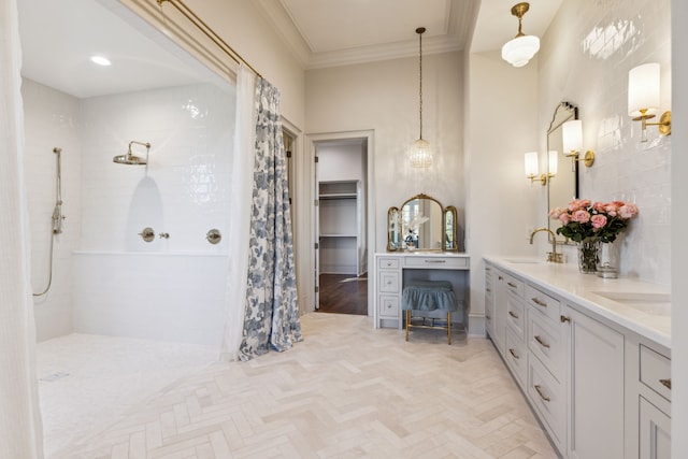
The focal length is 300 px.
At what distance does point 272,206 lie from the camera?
2.95 metres

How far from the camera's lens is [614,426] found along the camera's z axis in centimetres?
102

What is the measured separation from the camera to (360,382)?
2.24 meters

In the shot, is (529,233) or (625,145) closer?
(625,145)

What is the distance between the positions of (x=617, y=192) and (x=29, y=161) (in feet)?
16.8

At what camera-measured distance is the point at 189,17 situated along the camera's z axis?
6.66 ft

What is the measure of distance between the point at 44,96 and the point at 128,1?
8.70ft

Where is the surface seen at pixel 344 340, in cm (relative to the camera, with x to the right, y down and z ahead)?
(1, 113, 310)

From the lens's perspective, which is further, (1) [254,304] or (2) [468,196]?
(2) [468,196]

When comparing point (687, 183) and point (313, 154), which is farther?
point (313, 154)

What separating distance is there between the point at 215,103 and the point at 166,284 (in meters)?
1.95

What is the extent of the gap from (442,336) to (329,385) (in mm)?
1549

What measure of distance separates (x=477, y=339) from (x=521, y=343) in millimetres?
1237

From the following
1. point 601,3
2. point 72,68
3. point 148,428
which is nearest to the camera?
point 148,428

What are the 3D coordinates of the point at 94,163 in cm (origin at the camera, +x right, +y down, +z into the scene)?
(-292, -77, 356)

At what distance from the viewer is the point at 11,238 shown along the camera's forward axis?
111 centimetres

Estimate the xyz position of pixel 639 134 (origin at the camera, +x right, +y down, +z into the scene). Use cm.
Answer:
(159, -51, 165)

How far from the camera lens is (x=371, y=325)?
3.60 meters

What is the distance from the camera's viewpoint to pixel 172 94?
333cm

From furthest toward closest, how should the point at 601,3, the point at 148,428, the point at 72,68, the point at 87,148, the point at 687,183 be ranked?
the point at 87,148 → the point at 72,68 → the point at 601,3 → the point at 148,428 → the point at 687,183

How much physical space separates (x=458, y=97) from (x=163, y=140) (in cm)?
346

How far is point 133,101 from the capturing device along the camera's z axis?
3.45 meters

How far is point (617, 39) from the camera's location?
5.99 feet
